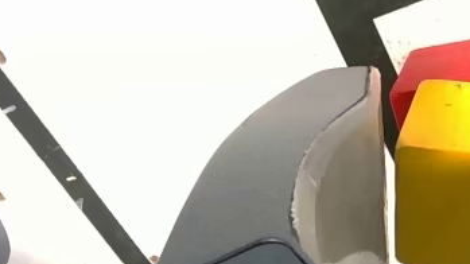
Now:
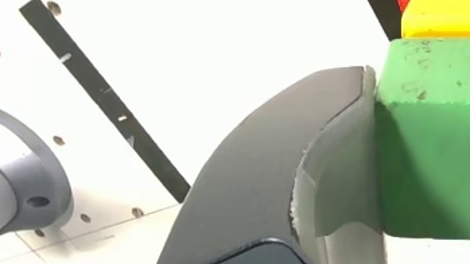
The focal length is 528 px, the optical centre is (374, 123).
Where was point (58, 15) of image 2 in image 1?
[2, 64]
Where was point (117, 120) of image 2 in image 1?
[65, 180]
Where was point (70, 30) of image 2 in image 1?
[15, 81]
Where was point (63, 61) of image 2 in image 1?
[7, 112]
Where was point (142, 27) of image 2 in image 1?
[97, 86]
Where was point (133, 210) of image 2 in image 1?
out of view
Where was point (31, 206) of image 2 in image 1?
out of view
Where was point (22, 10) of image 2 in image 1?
out of view
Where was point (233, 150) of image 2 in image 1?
on the gripper
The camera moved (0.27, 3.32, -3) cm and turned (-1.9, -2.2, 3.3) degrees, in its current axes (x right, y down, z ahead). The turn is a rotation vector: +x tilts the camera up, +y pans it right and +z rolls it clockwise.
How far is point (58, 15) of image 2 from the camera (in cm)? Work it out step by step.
Same point in image 1: (2, 64)
Lens distortion: too large to triangulate
Depth ≈ 29.4 cm
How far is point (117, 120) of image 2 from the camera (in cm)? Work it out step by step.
Same point in image 1: (65, 180)
Lens distortion: small
Corrected for the turn = (65, 180) rotated by (1.9, 2.2, -3.3) degrees = (96, 178)
Shift in y = 178 − 120 = 58 px
Pixels from centre = 178 − 123 = 55 px
Depth = (focal length × move down − pixels from centre × move ahead) ÷ shift = (528 × 3.32 − 55 × (-3)) ÷ 58 = (1752.96 − (-165)) ÷ 58 = 1917.96 ÷ 58 = 33.1 cm
